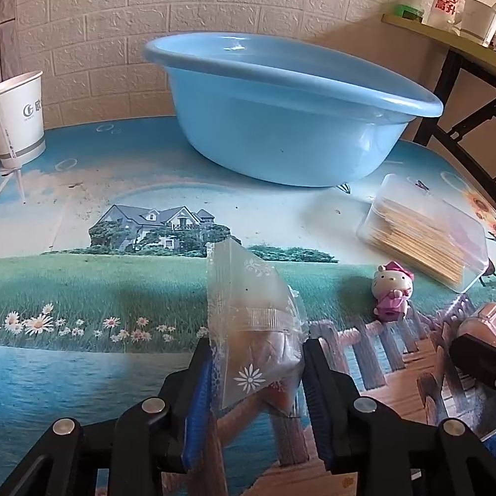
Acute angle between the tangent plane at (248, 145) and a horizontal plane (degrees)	75°
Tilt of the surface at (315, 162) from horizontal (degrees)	73°
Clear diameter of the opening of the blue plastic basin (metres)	0.241 m
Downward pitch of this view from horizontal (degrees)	44°
